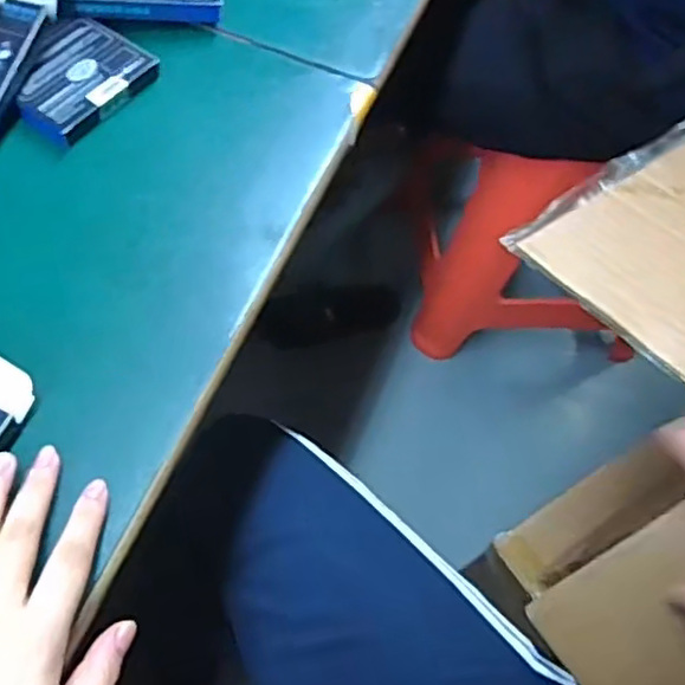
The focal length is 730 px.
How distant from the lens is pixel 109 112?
1.588ft

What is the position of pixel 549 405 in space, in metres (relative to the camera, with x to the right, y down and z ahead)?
(0.307, 0.088, 1.225)

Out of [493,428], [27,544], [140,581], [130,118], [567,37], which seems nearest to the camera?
[27,544]

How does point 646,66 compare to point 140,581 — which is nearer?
point 646,66

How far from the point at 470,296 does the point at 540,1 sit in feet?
1.500

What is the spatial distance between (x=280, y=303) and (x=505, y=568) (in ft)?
1.880

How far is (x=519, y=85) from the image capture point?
816mm

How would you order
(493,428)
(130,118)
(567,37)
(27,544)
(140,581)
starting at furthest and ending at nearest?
(493,428) > (140,581) > (567,37) > (130,118) > (27,544)

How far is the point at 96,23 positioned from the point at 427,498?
96.6 cm

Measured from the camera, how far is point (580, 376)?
1.195 meters

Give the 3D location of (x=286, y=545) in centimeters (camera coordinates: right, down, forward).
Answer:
(-4.8, 15.2, 58.4)

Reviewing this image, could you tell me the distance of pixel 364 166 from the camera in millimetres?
1387

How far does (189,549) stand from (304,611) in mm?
486

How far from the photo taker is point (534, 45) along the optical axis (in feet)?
2.589

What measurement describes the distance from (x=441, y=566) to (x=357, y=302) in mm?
671

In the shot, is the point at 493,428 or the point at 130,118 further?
the point at 493,428

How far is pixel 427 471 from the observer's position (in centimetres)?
127.6

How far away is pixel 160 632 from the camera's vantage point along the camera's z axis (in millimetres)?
1014

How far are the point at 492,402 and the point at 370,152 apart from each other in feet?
1.641

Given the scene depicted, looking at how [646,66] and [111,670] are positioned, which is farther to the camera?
[646,66]

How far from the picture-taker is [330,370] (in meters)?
1.227

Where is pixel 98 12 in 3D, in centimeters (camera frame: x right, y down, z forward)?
(-18.1, -24.6, 50.0)

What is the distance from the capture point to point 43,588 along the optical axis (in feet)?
1.082
